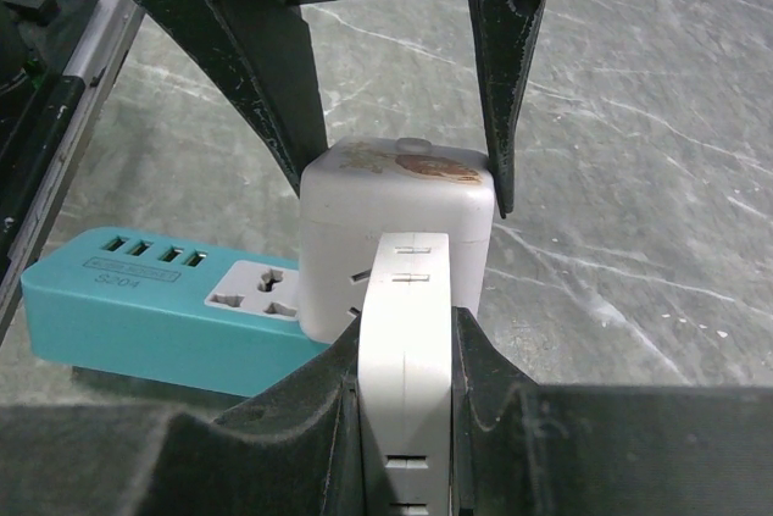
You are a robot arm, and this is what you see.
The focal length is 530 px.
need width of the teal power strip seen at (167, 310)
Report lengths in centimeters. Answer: 6
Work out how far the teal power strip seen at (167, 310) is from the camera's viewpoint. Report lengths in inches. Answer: 7
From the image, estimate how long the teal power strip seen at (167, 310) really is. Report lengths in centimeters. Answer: 10
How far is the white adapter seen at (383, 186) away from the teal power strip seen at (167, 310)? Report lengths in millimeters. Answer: 90
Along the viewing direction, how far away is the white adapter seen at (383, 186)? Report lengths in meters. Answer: 0.15
